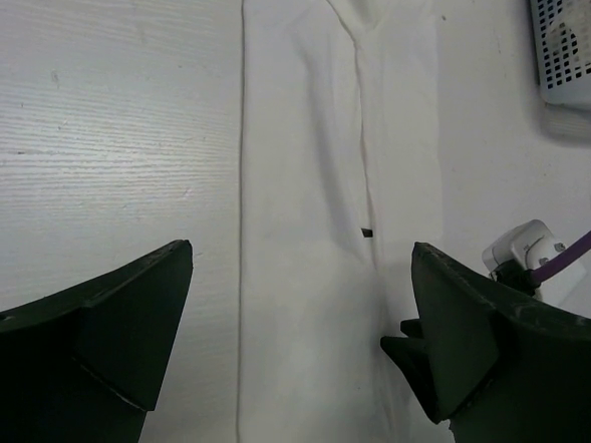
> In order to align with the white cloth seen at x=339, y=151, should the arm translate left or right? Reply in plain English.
The white cloth lies to the gripper's right.
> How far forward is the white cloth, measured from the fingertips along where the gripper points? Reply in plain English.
The forward offset of the white cloth from the gripper's fingertips along the gripper's pointing direction is 18.1 cm.
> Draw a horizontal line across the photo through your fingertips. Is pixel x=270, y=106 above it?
Yes.
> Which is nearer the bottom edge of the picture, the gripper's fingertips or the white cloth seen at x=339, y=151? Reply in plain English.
The gripper's fingertips are nearer the bottom of the picture than the white cloth seen at x=339, y=151.
